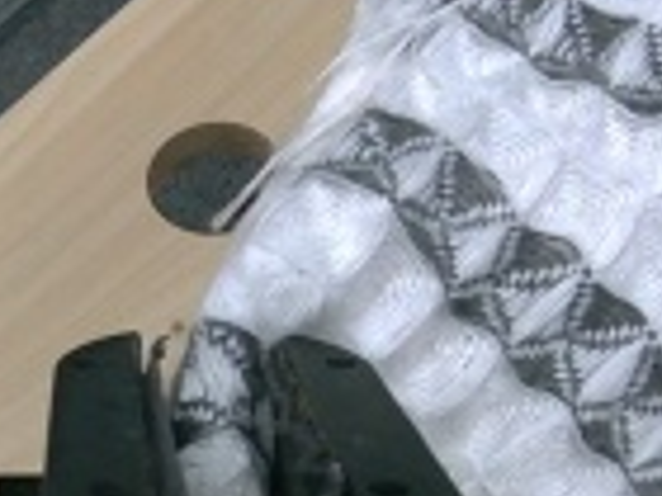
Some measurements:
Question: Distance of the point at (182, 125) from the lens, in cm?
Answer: Maybe 38.8 cm.

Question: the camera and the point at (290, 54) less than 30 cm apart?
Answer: nope

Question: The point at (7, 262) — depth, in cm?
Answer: 35.4 cm from the camera.

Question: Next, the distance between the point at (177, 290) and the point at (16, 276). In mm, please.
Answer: They're about 58 mm apart.

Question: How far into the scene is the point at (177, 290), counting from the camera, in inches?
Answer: Somewhere near 13.8 in.

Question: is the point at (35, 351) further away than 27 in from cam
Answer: nope

